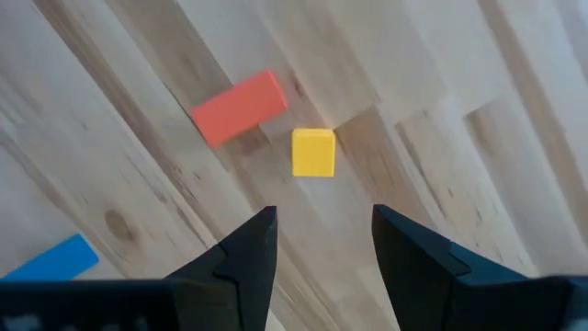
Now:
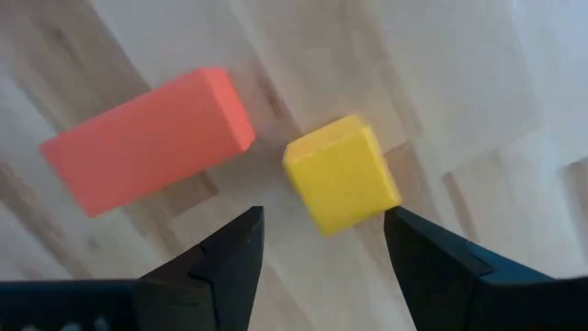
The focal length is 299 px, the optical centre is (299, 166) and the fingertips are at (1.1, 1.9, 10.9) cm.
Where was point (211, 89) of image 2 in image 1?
[272, 79]
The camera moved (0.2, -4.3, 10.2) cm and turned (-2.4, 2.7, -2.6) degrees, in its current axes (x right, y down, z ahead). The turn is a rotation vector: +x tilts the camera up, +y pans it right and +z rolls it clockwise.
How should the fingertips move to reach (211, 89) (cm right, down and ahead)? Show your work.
Match in image 1: (272, 79)
Lens distortion: small
Corrected for the turn = (272, 79) rotated by (2.4, -2.7, 2.6) degrees = (262, 63)
Parallax in x = 262 - 211 = 51 px
Pixels from centre = 262 - 299 = -37 px
Depth = (focal length * move right - pixels from centre * move ahead) / parallax = (299 * 0.2 - (-37) * 10.2) / 51 = (59.8 - (-377.4)) / 51 = 437.2 / 51 = 8.6 cm
Right of the camera = (x - centre x) * depth / focal length = (211 - 299) * 8.6 / 299 = -2.5 cm
Down from the camera = (y - centre y) * depth / focal length = (89 - 166) * 8.6 / 299 = -2.2 cm
Offset = (right, down, depth) - fingertips = (-2.5, -2.2, 8.6) - (1.1, 1.9, 10.9) = (-3.6, -4.1, -2.3) cm
Between the fingers? no
